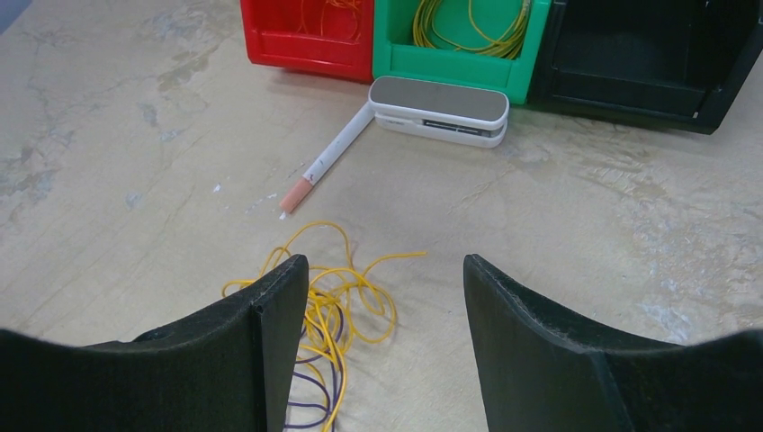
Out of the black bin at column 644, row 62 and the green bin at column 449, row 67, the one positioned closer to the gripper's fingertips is the green bin.
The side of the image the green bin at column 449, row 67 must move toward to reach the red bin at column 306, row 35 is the left.
